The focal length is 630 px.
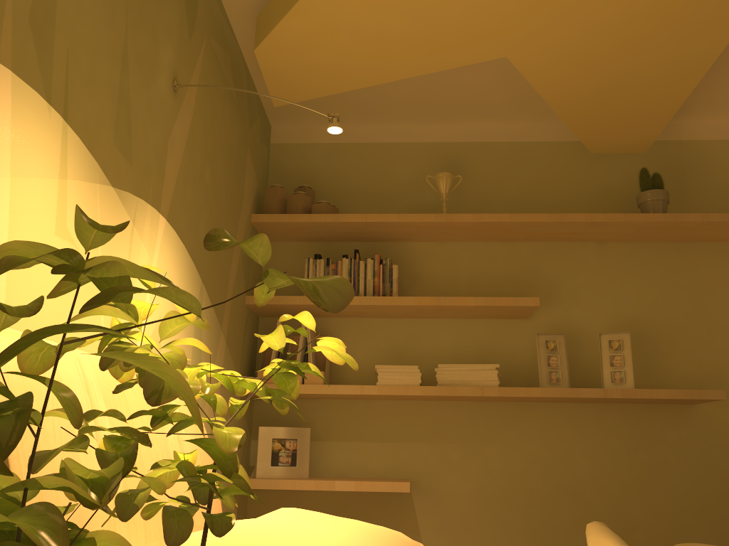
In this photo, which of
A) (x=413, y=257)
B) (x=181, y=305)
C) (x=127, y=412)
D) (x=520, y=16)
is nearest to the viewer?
(x=181, y=305)

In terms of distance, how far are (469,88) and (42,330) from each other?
9.67 feet

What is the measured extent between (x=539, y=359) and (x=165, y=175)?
1.85 meters

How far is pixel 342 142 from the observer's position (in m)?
3.41

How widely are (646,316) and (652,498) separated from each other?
84 centimetres

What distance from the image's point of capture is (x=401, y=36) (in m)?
2.29

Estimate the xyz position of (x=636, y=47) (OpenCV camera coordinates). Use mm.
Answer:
(1001, -833, 2326)

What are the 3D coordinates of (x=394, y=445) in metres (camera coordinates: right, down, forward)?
(0.14, 0.81, 2.97)

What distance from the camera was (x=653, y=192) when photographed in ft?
9.79

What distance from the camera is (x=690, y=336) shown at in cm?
304

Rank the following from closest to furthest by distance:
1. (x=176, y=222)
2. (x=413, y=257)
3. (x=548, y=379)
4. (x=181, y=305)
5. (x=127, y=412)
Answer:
(x=181, y=305), (x=127, y=412), (x=176, y=222), (x=548, y=379), (x=413, y=257)

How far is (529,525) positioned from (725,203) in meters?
1.88

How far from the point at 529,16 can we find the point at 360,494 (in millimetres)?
2134

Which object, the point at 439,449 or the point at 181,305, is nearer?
the point at 181,305

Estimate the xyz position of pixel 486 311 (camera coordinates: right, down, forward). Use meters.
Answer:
(0.57, 0.18, 2.95)

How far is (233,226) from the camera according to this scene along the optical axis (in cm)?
267

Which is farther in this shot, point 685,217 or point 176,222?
point 685,217

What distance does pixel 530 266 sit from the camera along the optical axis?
3.17m

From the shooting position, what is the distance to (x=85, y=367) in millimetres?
1262

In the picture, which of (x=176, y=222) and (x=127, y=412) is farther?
(x=176, y=222)

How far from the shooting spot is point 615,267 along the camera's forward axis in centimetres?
315

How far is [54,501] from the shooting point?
0.98 metres

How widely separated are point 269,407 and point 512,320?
126 cm
